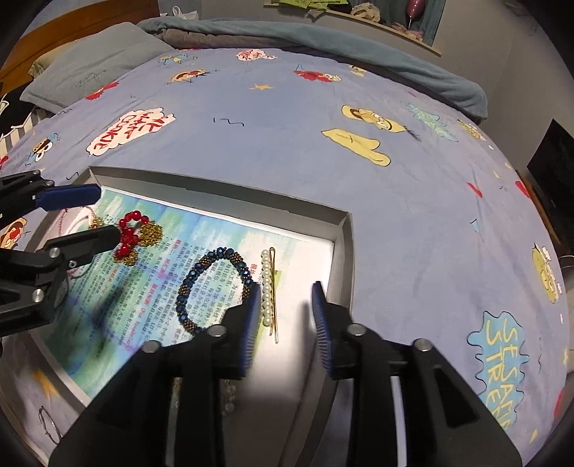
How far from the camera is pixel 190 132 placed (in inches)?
10.41

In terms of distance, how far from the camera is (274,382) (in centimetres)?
11.1

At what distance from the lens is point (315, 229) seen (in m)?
0.164

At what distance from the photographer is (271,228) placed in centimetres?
17.3

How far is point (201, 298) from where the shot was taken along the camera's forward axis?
0.139 metres

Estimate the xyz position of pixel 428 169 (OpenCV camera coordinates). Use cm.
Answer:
(21.5, -9.9, 26.8)

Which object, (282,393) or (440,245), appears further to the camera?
(440,245)

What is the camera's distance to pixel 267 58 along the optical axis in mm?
576

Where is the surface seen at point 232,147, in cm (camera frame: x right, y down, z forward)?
(-6.1, -10.5, 24.4)

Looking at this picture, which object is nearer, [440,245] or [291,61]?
[440,245]

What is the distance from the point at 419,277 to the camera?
163 mm

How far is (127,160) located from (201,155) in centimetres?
11.1

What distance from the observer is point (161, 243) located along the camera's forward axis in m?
0.161

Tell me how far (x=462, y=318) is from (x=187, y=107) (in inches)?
18.91

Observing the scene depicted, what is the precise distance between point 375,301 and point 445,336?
0.075m

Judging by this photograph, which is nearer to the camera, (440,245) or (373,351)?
(373,351)

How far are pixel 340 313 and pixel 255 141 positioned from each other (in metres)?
0.229
